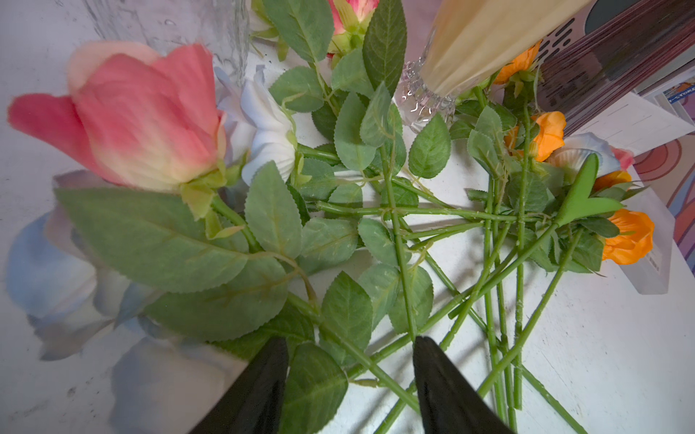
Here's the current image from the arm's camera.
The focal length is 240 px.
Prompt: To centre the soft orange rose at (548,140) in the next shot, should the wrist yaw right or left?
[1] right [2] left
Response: 1

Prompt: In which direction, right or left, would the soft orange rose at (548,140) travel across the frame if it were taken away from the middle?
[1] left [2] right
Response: 2

